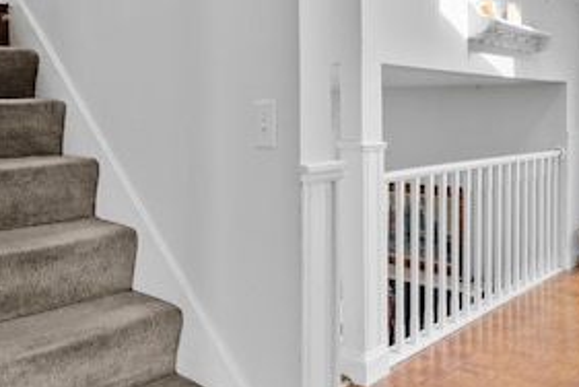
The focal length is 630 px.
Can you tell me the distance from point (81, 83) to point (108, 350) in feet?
3.34

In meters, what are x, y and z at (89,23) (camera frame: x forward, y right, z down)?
(2.24, -0.71, -0.61)

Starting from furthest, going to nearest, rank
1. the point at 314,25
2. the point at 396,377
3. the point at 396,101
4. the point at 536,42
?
the point at 396,101 > the point at 536,42 > the point at 396,377 > the point at 314,25

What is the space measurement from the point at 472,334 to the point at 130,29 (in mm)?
2414

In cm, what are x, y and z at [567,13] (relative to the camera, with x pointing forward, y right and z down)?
(454, 214, -138)

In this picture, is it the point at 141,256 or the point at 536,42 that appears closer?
the point at 141,256

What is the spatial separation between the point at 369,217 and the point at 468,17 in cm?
138

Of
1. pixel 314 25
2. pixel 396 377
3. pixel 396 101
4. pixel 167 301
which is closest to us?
pixel 314 25

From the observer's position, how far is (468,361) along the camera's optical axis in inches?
121

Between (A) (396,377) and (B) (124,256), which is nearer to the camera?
(B) (124,256)

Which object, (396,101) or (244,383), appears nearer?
(244,383)

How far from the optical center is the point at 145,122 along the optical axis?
2.02 m

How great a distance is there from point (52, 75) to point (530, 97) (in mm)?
3601

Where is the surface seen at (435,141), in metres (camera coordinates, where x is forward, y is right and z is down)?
(5.15, 1.23, -0.45)

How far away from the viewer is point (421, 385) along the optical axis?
285 cm

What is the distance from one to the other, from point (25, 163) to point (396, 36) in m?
1.72

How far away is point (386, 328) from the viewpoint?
304cm

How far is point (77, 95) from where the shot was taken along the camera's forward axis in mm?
2328

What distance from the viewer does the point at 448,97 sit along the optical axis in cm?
505

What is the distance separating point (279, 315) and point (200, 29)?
0.82m

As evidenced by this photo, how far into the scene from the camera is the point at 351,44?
2787mm

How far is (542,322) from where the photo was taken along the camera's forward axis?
3.58 meters

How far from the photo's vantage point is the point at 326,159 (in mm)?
1626
